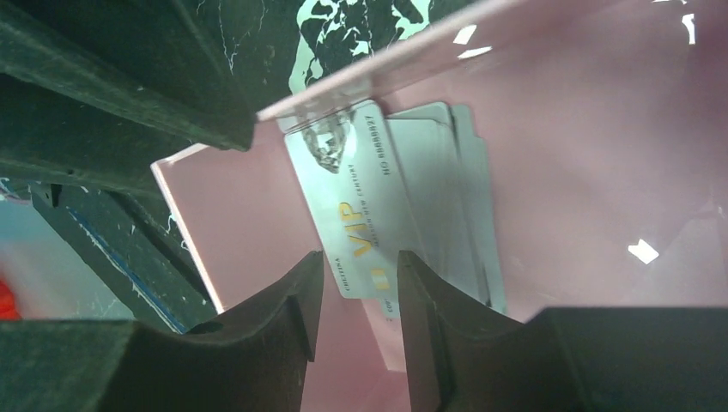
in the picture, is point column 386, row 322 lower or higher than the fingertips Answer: lower
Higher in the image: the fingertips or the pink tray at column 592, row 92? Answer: the pink tray at column 592, row 92
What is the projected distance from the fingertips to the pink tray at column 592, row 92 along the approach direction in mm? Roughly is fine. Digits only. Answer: 23
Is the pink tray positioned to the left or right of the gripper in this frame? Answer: right
